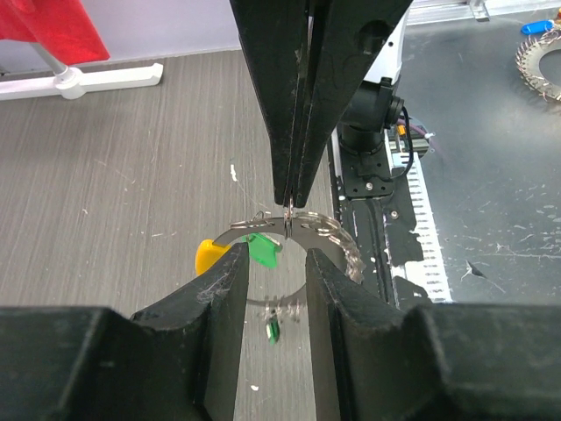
Operator: Is the point at (127,125) nearer the camera than the point at (15,274), or is it the reverse? Reply in plain English.
Robot: The point at (15,274), it seems.
Operator: Tell me if the point at (340,113) is farther away than the point at (371,261). Reply YES or NO.
Robot: NO
Operator: distance camera the point at (321,210)
Reply in plain English.
Robot: I'd estimate 50.4 cm.
